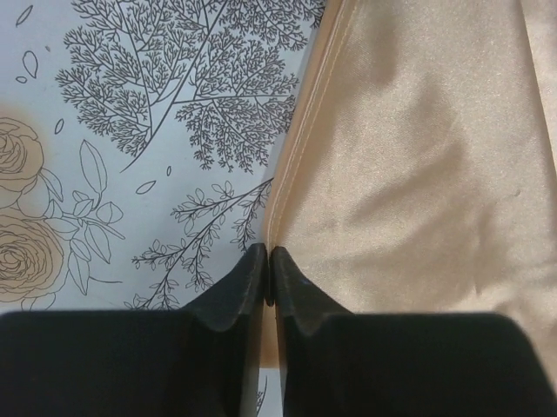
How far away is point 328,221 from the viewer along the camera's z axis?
15.2cm

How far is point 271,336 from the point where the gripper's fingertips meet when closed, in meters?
0.045

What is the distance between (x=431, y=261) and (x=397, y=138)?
0.061 meters

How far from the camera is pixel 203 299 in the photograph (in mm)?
86

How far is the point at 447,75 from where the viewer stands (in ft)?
0.462

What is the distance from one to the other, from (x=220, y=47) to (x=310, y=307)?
101mm

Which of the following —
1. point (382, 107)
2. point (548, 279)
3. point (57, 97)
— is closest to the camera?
point (57, 97)

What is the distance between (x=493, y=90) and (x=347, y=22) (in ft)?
0.231

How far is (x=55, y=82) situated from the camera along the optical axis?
0.121m

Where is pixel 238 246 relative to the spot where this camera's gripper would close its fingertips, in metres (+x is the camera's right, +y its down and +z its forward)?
(-0.013, -0.003, 0.000)

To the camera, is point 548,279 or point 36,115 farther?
point 548,279

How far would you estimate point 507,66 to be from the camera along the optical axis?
143 millimetres

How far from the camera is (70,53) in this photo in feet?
0.390

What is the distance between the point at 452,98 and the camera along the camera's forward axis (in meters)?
0.144

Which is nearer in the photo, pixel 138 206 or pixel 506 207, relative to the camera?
pixel 138 206

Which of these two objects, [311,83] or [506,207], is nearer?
[311,83]

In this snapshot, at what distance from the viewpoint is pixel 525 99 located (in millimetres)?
147

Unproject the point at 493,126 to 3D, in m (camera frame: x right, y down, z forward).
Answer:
(0.098, -0.038, 0.148)

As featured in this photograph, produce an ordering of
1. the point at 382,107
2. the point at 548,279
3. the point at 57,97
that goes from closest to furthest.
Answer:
the point at 57,97 → the point at 382,107 → the point at 548,279

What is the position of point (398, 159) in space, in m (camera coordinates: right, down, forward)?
(0.055, -0.023, 0.148)

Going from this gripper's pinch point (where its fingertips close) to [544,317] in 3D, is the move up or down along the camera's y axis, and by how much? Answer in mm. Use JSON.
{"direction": "down", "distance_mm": 38}

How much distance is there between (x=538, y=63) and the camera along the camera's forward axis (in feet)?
0.473

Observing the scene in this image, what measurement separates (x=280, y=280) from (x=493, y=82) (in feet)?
0.411

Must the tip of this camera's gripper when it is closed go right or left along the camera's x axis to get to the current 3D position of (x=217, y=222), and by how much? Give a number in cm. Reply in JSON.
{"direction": "left", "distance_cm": 2.2}

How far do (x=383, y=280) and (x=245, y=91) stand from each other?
0.344 ft

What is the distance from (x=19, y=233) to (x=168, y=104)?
0.077 metres

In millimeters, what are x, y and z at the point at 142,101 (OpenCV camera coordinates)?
(-49, -41, 127)
